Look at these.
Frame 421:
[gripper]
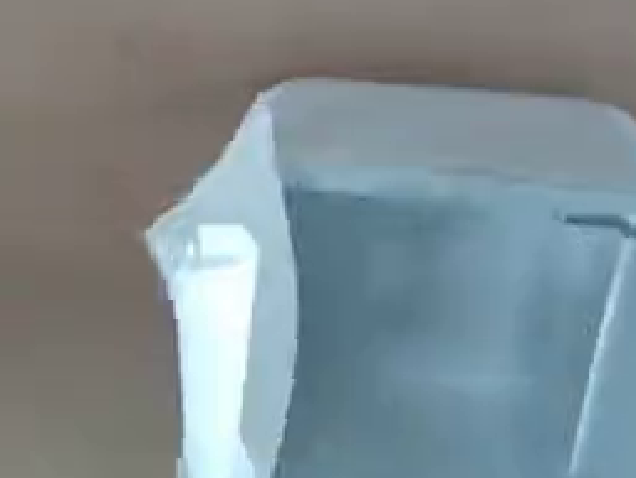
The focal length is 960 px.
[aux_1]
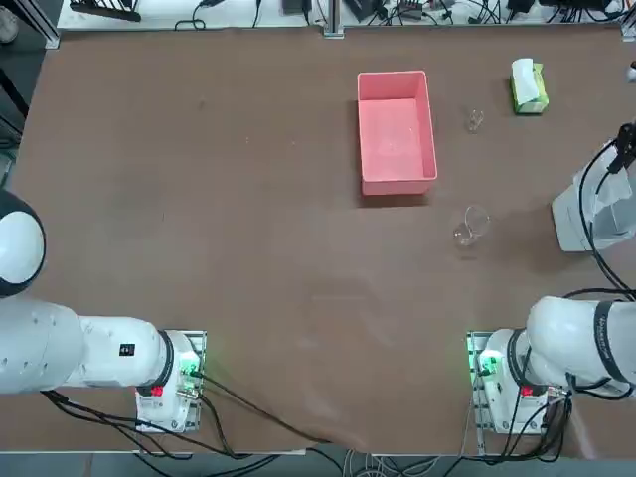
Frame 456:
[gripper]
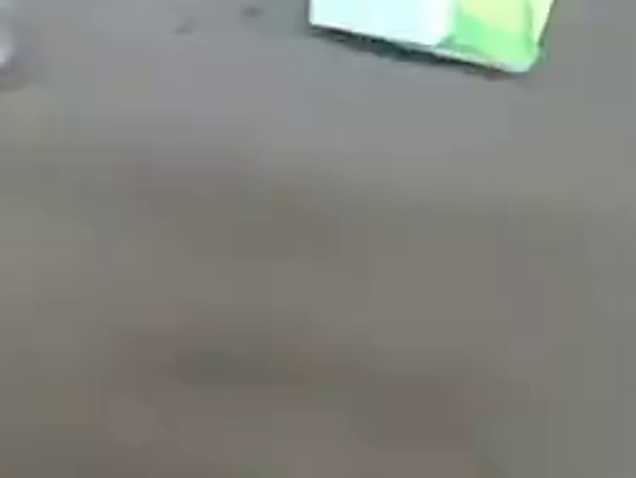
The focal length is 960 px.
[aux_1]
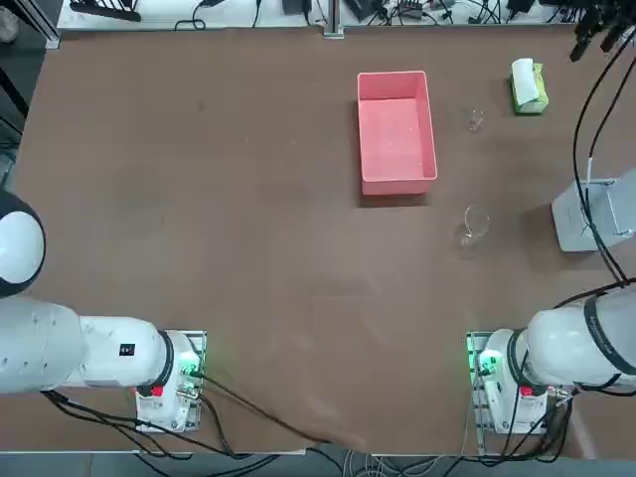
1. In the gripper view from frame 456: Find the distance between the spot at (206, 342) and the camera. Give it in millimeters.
510 mm.
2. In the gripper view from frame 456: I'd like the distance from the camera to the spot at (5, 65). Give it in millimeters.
472 mm.
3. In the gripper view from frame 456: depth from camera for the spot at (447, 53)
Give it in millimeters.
443 mm.
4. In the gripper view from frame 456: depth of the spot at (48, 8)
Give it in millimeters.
468 mm.
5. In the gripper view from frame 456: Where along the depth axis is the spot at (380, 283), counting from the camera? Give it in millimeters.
509 mm.
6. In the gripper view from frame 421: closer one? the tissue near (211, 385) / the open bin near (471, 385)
The tissue.
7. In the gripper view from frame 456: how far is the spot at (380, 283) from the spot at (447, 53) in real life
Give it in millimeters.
130 mm.
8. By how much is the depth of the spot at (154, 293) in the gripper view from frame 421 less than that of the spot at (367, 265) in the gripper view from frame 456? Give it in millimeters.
93 mm.
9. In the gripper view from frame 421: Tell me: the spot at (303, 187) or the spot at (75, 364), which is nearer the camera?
The spot at (303, 187).
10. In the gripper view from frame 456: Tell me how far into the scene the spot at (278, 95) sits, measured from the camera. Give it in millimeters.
484 mm.
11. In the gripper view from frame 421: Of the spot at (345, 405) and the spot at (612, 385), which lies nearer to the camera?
The spot at (612, 385).
